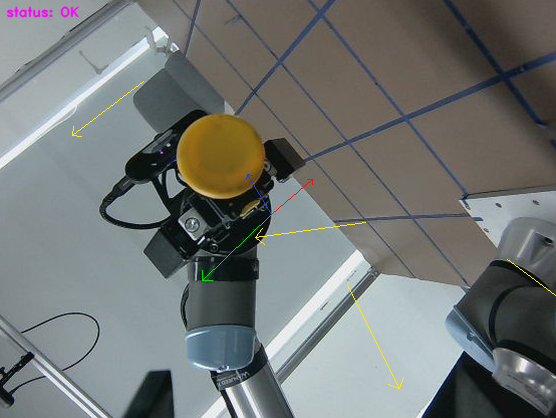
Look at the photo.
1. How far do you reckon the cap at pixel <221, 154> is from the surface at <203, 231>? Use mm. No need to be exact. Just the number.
72
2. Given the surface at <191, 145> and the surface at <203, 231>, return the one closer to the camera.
surface at <191, 145>
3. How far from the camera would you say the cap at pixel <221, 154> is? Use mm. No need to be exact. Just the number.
279
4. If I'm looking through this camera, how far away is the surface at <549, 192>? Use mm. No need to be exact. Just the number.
704
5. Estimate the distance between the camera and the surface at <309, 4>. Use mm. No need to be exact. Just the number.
817
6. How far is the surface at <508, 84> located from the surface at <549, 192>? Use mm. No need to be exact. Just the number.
191
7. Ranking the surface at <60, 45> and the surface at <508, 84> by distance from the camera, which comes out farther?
surface at <60, 45>
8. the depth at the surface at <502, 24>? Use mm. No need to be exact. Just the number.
568
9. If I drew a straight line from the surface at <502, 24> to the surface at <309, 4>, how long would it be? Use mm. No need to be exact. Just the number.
357
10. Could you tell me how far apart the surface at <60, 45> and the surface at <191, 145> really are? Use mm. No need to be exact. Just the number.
1308
